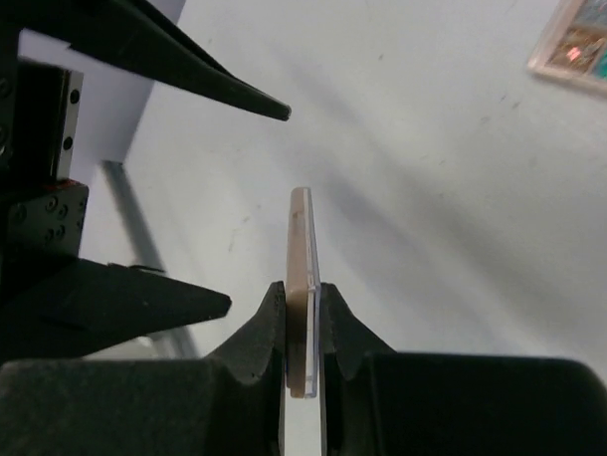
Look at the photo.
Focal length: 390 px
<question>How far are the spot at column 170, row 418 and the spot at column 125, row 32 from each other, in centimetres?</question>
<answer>Approximately 11.8cm.</answer>
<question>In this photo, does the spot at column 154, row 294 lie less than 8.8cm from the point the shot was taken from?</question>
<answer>Nope.</answer>
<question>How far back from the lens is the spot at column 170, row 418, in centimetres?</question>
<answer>I'd estimate 3.1cm.</answer>
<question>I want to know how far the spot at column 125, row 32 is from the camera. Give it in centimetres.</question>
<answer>Depth: 11.4cm.</answer>
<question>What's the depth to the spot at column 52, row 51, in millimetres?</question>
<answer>The camera is 448mm from the spot at column 52, row 51.</answer>
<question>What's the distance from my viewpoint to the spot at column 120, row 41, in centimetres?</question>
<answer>It's about 11.4cm away.</answer>
